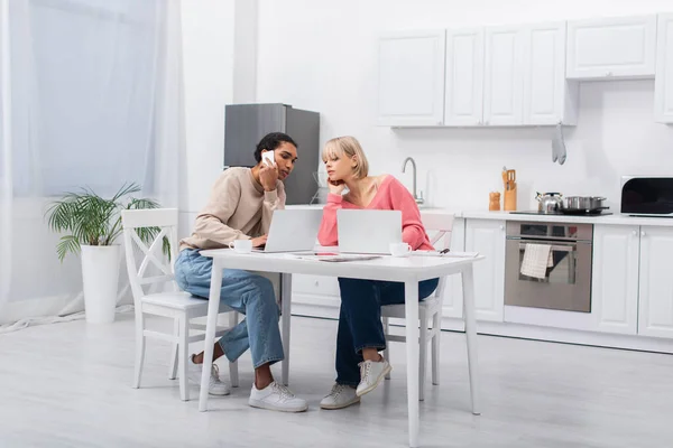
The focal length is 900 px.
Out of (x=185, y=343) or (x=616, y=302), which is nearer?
(x=185, y=343)

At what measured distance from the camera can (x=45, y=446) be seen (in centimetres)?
316

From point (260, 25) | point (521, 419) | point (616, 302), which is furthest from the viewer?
point (260, 25)

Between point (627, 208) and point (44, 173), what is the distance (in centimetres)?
369

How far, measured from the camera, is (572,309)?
5.32 m

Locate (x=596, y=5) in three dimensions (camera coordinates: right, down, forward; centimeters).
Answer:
(164, -139, 568)

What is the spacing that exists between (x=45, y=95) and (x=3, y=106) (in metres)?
0.36

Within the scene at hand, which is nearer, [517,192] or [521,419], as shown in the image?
[521,419]

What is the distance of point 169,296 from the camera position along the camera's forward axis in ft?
12.9

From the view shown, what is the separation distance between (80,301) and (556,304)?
10.3 feet

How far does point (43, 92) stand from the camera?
578 centimetres

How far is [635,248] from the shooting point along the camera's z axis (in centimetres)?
516

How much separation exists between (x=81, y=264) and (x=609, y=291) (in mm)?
3482

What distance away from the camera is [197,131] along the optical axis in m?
6.74

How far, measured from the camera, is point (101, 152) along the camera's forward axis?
20.4ft

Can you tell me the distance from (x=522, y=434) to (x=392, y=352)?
5.21 feet

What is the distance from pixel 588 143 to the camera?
5742 millimetres

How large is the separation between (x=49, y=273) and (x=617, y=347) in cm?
362

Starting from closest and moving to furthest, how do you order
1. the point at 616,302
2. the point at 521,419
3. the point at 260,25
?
the point at 521,419 < the point at 616,302 < the point at 260,25

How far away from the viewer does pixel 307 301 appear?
621cm

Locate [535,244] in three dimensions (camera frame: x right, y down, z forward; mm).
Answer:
(1197, 125, 5398)

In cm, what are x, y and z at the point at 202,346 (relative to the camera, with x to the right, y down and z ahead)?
(-74, 68, 496)

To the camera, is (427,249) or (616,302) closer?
(427,249)
